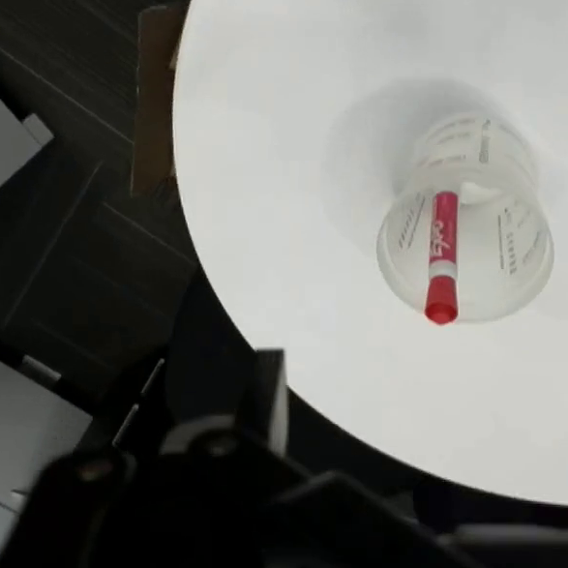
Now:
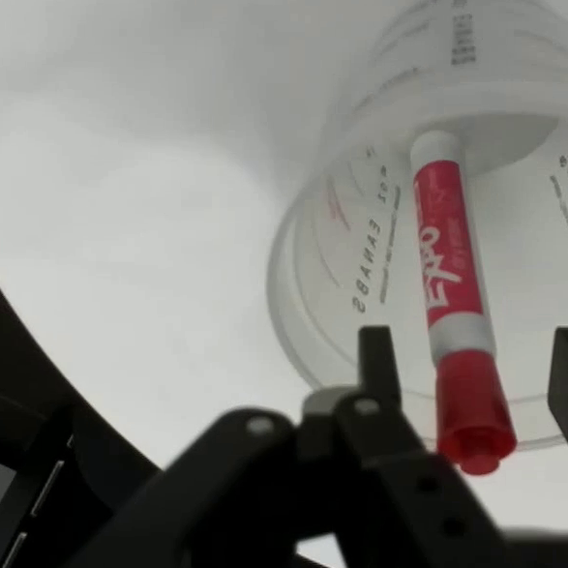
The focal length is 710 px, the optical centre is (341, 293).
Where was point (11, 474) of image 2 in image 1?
[88, 418]
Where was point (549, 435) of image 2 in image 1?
[474, 318]
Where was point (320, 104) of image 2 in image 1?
[382, 156]
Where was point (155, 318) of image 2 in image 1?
[277, 266]
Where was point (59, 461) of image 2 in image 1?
[135, 404]
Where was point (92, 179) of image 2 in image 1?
[256, 186]
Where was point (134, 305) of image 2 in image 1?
[266, 258]
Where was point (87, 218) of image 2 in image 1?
[250, 207]
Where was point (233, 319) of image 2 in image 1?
[322, 270]
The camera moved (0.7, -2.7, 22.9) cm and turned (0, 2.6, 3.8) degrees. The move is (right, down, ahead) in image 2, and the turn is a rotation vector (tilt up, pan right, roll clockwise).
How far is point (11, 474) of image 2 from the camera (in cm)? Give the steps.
Match in image 1: (88, 418)
Lens distortion: small
Corrected for the turn = (88, 418) rotated by (0, -2.6, -3.8) degrees = (60, 438)
Parallax in x = 60 - 11 = 49 px
Pixels from centre = 60 - 341 = -281 px
Depth = (focal length * move right - pixels from centre * move ahead) / parallax = (710 * 0.7 - (-281) * 22.9) / 49 = (497 - (-6434.9)) / 49 = 6931.9 / 49 = 141.5 cm
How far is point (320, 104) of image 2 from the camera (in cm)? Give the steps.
Match in image 1: (382, 156)
Lens distortion: small
Corrected for the turn = (382, 156) rotated by (0, -2.6, -3.8) degrees = (341, 155)
Parallax in y = 155 - 104 = 51 px
Pixels from centre = 155 - 293 = -138 px
Depth = (focal length * move down - pixels from centre * move ahead) / parallax = (710 * (-2.7) - (-138) * 22.9) / 51 = (-1917 - (-3160.2)) / 51 = 1243.2 / 51 = 24.4 cm
